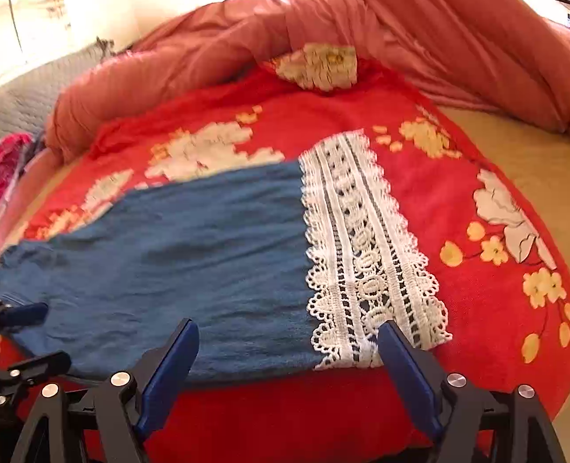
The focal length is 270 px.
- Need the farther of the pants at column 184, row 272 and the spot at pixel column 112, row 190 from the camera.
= spot at pixel column 112, row 190
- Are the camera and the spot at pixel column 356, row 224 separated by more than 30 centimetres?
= no
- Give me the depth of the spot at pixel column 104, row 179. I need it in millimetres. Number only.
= 433
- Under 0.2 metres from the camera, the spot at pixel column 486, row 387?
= yes
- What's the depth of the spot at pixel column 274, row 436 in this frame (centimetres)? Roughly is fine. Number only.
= 11
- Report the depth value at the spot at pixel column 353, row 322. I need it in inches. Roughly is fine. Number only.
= 5
